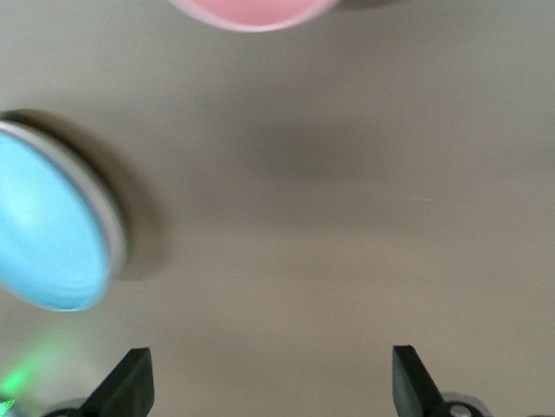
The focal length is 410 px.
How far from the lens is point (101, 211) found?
1.247 ft

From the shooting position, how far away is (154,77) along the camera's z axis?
1.056 ft

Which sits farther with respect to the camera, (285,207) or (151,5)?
(285,207)

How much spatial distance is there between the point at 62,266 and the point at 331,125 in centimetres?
32.6

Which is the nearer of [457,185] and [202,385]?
[457,185]

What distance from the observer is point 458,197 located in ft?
0.942

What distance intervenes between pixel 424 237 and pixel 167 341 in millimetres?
371

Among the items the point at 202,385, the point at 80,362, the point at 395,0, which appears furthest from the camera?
the point at 80,362

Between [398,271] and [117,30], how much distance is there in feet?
0.962

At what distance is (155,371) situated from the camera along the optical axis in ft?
1.935

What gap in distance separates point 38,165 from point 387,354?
0.383 m

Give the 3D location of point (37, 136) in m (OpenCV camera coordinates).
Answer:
(-0.207, -0.062, 0.362)

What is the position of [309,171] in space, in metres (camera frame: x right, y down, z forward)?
(0.026, -0.029, 0.320)

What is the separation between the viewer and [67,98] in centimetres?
36.6

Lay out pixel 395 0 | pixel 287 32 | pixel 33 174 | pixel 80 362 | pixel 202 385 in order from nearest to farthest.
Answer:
pixel 395 0 < pixel 287 32 < pixel 33 174 < pixel 202 385 < pixel 80 362

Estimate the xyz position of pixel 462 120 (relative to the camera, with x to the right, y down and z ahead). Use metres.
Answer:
(0.120, -0.057, 0.257)

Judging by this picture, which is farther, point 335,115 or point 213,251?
point 213,251

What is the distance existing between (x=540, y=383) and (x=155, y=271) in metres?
0.399

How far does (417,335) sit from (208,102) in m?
0.278

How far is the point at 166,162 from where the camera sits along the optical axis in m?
0.367

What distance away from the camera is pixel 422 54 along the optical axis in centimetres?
24.4

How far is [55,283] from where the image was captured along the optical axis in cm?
44.4

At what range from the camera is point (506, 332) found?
336mm
